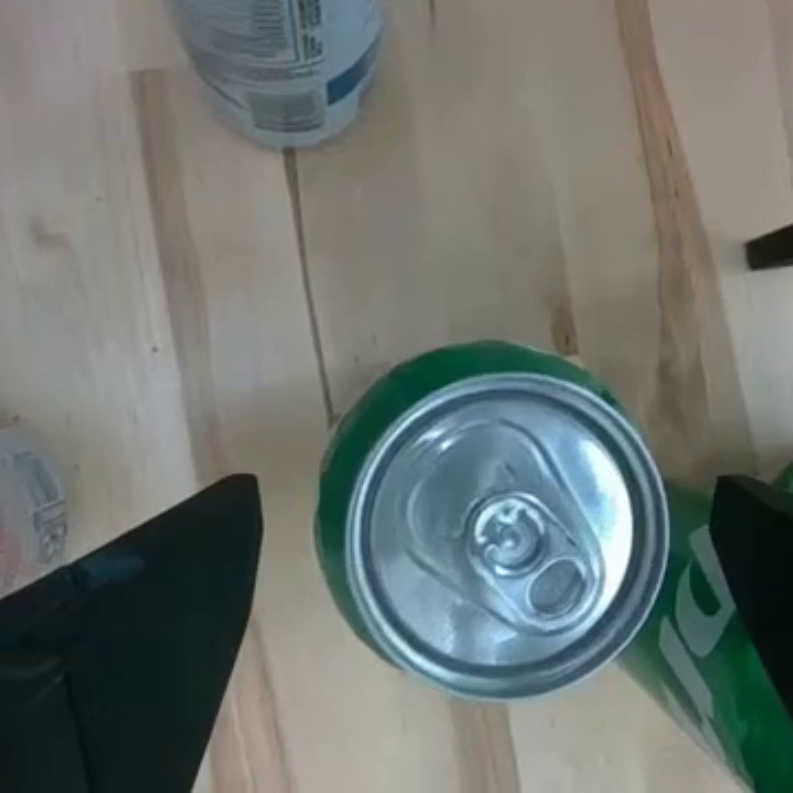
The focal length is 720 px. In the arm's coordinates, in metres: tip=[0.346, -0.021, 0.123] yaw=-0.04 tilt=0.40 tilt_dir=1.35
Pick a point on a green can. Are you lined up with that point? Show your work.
Green can: at (490, 523)
Going straight down, the gripper lands at: (501, 504)
Offset right in the picture ~ -0.002 m
Offset up in the picture ~ -0.002 m
Picture right, in the arm's axes = (cos(yaw), sin(yaw)) = (cos(-0.04), sin(-0.04)) = (0.999, -0.040)
Picture up, in the arm's axes = (-sin(yaw), cos(yaw)) = (0.040, 0.999)
Move = offset right * picture right + offset up * picture up = -0.002 * (0.999, -0.040) + (-0.002) * (0.040, 0.999) = (-0.002, -0.002) m
New position = tip + move = (0.346, -0.021) + (-0.002, -0.002) = (0.344, -0.023) m
Length of the move = sqrt((-0.002)**2 + (-0.002)**2) = 0.003 m
Lined up (within 0.02 m)? 0.003 < 0.02, so yes
